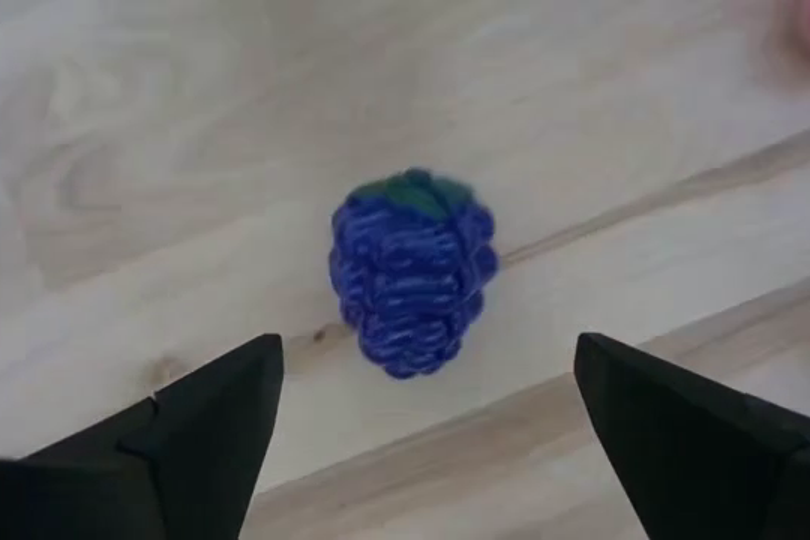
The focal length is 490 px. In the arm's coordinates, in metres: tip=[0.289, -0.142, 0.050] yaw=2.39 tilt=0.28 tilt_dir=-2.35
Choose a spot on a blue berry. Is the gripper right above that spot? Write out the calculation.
Blue berry: at (414, 270)
Where the gripper would land: (425, 336)
Offset right in the picture ≈ -0.003 m
Offset up in the picture ≈ 0.019 m
Picture right, in the arm's axes = (cos(yaw), sin(yaw)) = (cos(2.39), sin(2.39)) = (-0.731, 0.683)
Picture up, in the arm's axes = (-sin(yaw), cos(yaw)) = (-0.683, -0.731)
Move = offset right × picture right + offset up × picture up = -0.003 × (-0.731, 0.683) + 0.019 × (-0.683, -0.731) = (-0.011, -0.016) m
Target = tip + move = (0.289, -0.142) + (-0.011, -0.016) = (0.278, -0.158) m
Distance to move = √((-0.011)² + (-0.016)²) = 0.019 m
Lined up (within 0.02 m)? 0.019 < 0.02, so yes
